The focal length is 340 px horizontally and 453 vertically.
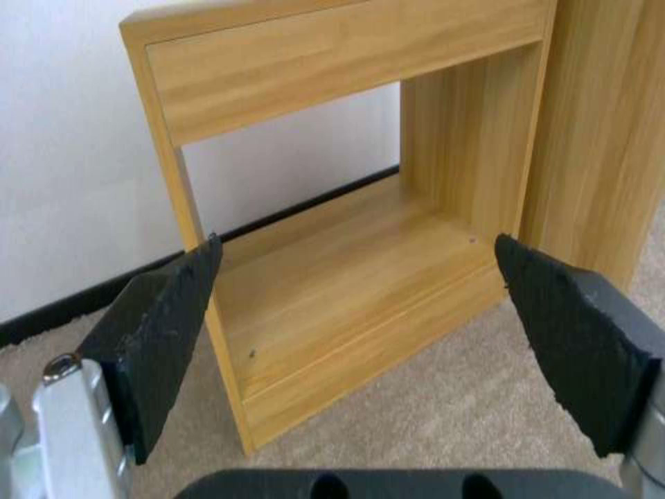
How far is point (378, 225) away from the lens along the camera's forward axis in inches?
30.12

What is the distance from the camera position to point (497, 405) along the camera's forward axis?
0.541 m

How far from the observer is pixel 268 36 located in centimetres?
33.2

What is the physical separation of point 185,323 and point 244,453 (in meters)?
0.498

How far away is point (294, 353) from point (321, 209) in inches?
14.27

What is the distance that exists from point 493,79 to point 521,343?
36.1 centimetres

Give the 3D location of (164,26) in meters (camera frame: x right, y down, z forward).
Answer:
(-0.150, -0.148, 0.293)

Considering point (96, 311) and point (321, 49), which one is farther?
point (96, 311)

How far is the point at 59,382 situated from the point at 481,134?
69.2 cm

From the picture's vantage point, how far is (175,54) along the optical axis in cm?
30.3

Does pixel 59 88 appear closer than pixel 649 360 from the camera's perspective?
No

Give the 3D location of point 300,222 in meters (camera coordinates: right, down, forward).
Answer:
(-0.083, -0.049, 0.807)

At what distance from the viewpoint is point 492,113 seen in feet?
1.992

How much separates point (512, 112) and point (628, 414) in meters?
0.589

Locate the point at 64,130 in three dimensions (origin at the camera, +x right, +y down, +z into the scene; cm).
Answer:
(-54.8, -18.2, 67.2)

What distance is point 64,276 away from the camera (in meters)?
0.757

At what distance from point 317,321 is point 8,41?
67.0cm

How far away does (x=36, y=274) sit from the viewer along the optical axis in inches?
28.78

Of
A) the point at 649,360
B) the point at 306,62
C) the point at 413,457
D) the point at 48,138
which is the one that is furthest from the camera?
the point at 48,138

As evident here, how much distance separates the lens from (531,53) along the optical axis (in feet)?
1.688

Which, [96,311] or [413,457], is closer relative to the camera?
[413,457]

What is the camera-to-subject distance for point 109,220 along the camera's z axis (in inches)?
29.91

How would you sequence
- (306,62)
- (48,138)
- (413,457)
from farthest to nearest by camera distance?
(48,138), (413,457), (306,62)
